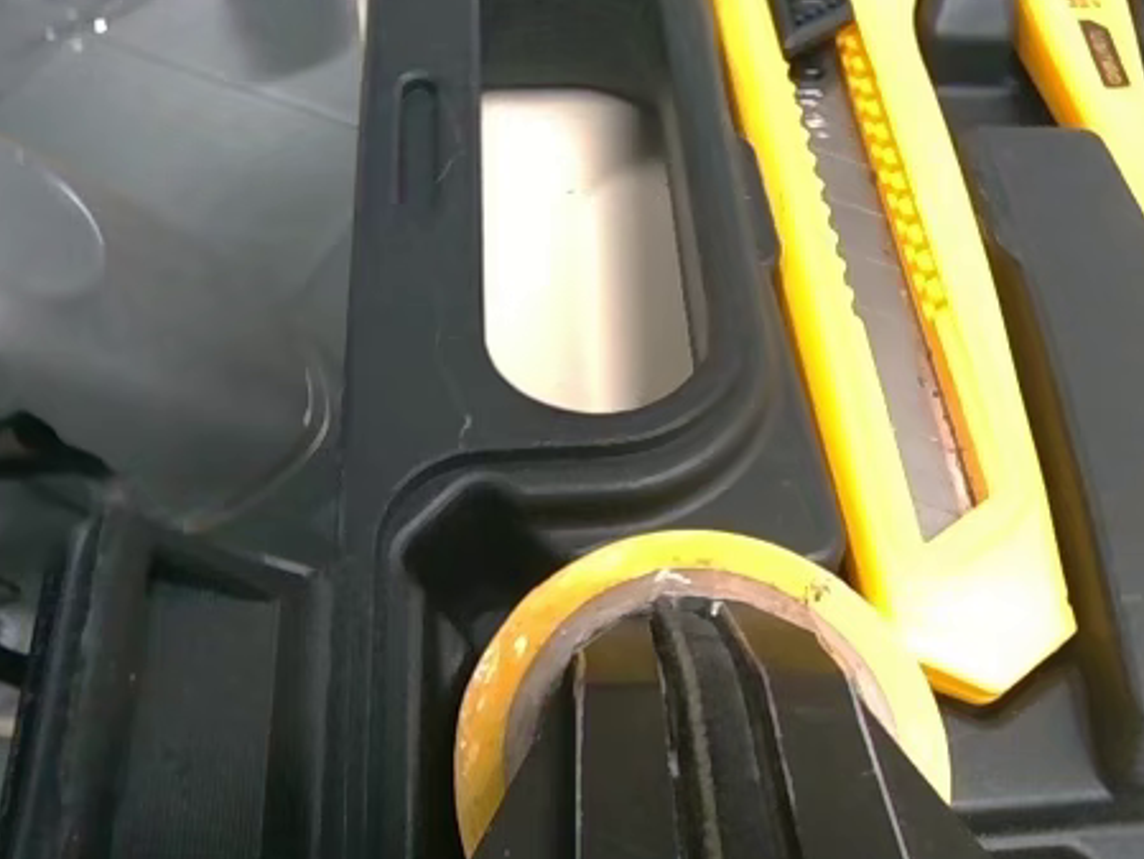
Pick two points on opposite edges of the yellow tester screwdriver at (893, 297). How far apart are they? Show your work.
Physical span ≈ 2.8 cm
Endpoints: (789, 324), (989, 273)
Span in the image = √((989 − 789)² + (324 − 273)²) = 206 px
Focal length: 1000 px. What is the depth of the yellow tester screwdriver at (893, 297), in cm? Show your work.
Distance from the camera = focal length × physical span / span in the image = 1000 × 2.8 / 206 = 13.6 cm
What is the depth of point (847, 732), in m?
0.072
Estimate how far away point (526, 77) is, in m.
0.160
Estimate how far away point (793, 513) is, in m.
0.117
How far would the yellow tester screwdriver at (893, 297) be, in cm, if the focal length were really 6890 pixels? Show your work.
Distance from the camera = focal length × physical span / span in the image = 6890 × 2.8 / 206 = 93.7 cm
